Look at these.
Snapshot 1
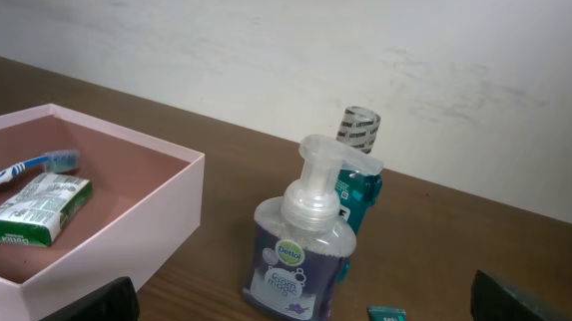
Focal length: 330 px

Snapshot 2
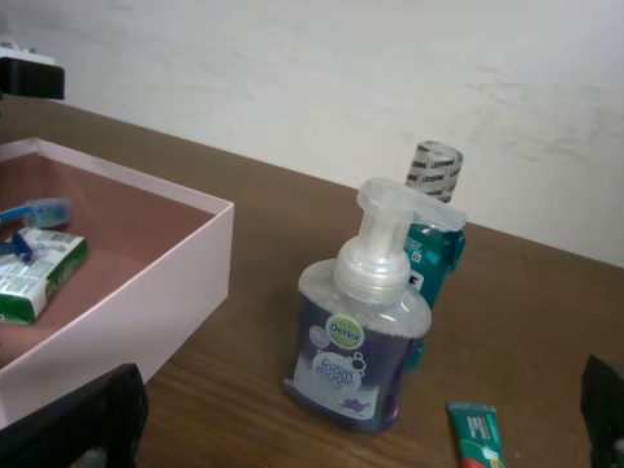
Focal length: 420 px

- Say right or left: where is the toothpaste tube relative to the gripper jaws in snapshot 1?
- right
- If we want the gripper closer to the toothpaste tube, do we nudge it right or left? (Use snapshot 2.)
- right
